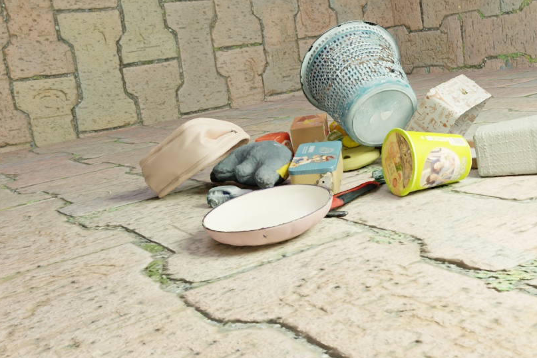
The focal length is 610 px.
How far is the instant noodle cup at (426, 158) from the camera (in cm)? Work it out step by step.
Edges: (381, 161), (472, 161)
Physical size ~ 15.1 cm
Size in the image = 472 - 381 = 91 px
Depth = focal length * physical size / size in the image = 610 * 15.1 / 91 = 101.2 cm
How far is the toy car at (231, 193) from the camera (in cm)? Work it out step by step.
Edges: (210, 206), (251, 189)
Physical size ~ 8.1 cm
Size in the image = sqrt((251 - 210)**2 + (206 - 189)**2) = 44 px
Depth = focal length * physical size / size in the image = 610 * 8.1 / 44 = 112.3 cm
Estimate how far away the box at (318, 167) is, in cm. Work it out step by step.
Edges: (288, 168), (343, 168)
Physical size ~ 10.1 cm
Size in the image = 343 - 288 = 55 px
Depth = focal length * physical size / size in the image = 610 * 10.1 / 55 = 112.0 cm
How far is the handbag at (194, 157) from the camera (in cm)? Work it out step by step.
Edges: (145, 182), (234, 123)
Physical size ~ 22.5 cm
Size in the image = sqrt((234 - 145)**2 + (182 - 123)**2) = 107 px
Depth = focal length * physical size / size in the image = 610 * 22.5 / 107 = 128.3 cm
